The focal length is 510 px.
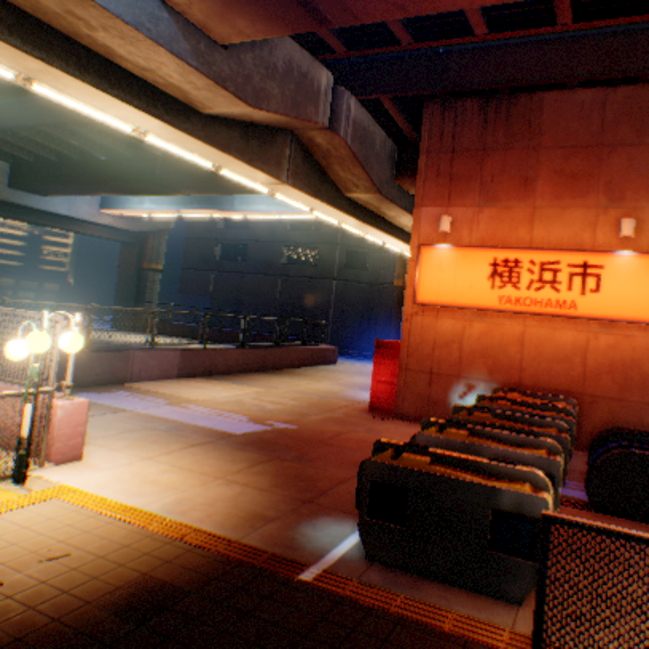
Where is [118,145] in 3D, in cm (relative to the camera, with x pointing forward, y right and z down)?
(2363, -909, -812)

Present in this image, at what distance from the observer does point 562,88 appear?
12.8m

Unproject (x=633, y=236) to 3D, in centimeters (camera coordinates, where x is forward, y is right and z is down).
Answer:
(1108, 727, -206)

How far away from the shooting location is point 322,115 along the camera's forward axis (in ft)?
43.6

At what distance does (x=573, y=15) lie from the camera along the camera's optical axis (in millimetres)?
9728

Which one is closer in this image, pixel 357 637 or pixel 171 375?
pixel 357 637

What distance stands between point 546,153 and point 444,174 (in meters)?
2.69

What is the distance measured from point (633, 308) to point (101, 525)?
10.9m

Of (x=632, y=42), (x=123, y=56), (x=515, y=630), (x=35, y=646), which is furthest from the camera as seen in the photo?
(x=632, y=42)

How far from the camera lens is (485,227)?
12.8 meters

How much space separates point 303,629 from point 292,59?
1155cm

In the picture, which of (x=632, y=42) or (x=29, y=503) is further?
(x=632, y=42)

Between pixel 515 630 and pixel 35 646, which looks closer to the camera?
pixel 35 646

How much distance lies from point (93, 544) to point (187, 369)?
12.3m

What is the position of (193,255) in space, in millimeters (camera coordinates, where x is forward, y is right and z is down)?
(50581, -12268, -6808)

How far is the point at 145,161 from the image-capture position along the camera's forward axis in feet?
78.5

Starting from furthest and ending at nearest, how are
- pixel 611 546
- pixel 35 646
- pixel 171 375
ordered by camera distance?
pixel 171 375, pixel 611 546, pixel 35 646

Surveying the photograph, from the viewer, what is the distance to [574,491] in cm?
843

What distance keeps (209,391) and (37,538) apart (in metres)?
9.79

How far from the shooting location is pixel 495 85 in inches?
505

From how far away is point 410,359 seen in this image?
13.7 meters

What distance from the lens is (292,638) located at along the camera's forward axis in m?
4.33

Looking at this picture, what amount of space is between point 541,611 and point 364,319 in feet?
132
